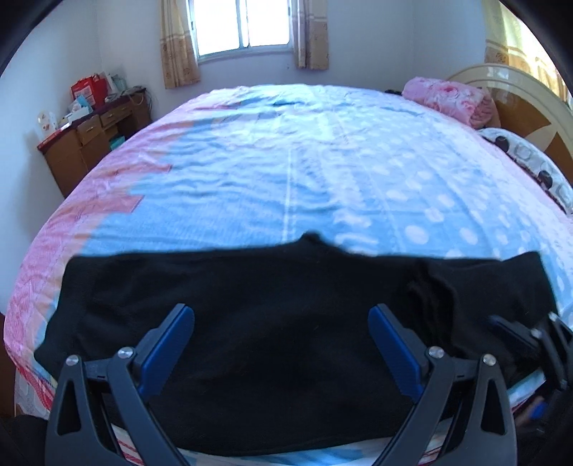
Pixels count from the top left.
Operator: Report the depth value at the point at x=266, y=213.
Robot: I'd say 239 mm.
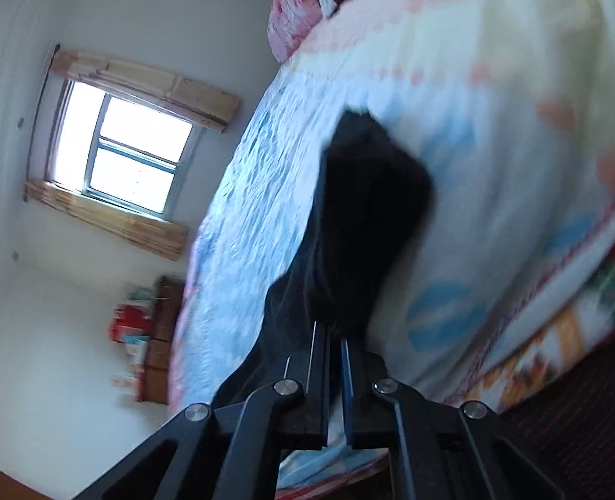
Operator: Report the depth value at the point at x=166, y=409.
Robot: I'd say 2095 mm.
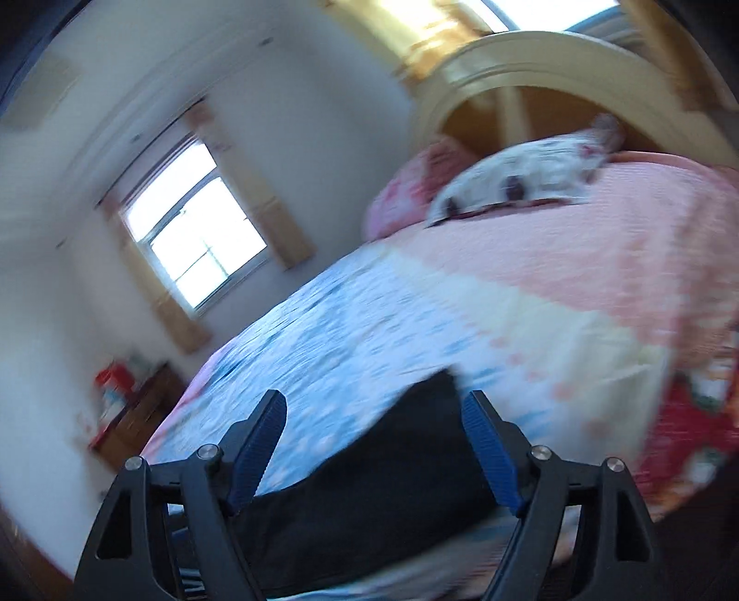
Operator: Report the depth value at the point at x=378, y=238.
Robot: I'd say 1362 mm.
